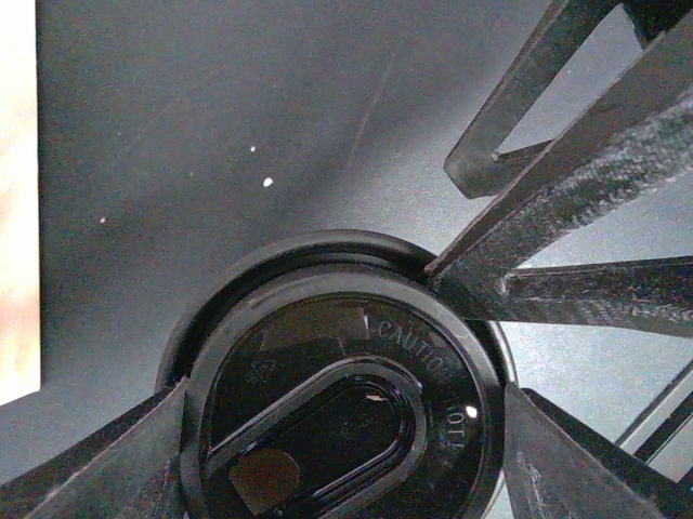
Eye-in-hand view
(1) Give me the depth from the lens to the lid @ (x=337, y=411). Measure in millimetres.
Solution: roughly 92mm
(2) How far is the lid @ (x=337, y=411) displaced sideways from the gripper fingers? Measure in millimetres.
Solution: left 3mm
